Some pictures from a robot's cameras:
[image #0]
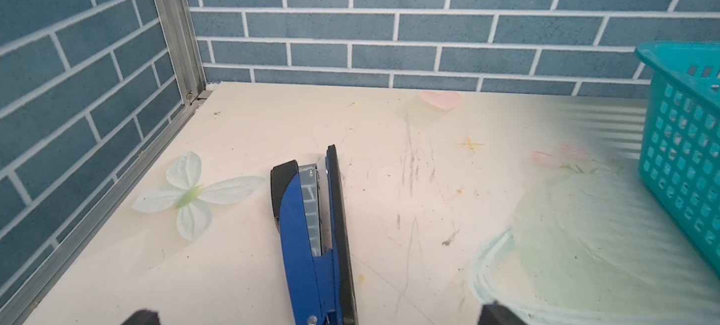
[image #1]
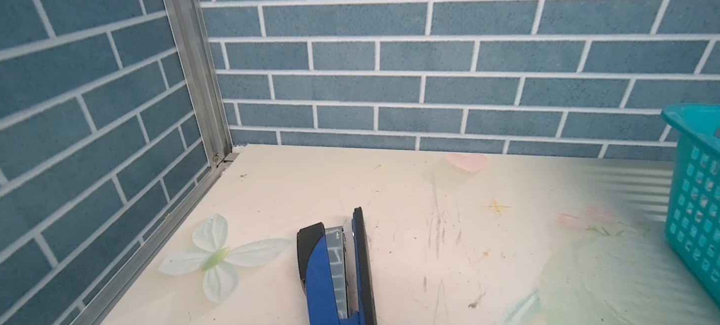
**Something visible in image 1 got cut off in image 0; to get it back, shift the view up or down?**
Up.

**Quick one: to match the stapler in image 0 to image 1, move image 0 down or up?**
Down.

